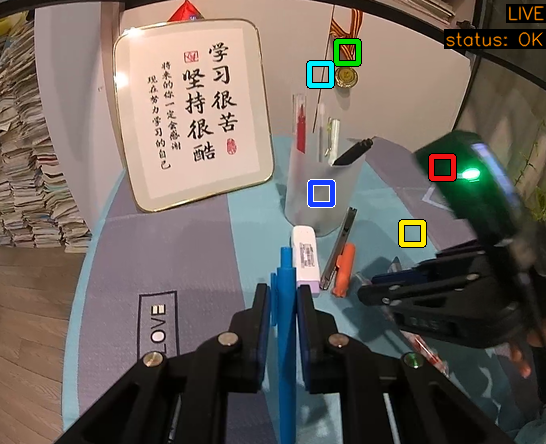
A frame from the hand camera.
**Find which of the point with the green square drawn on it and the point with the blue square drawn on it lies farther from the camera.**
the point with the green square drawn on it

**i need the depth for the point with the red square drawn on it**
0.092 m

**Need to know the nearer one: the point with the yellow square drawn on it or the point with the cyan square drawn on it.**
the point with the yellow square drawn on it

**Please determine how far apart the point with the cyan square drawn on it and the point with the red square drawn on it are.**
0.584 m

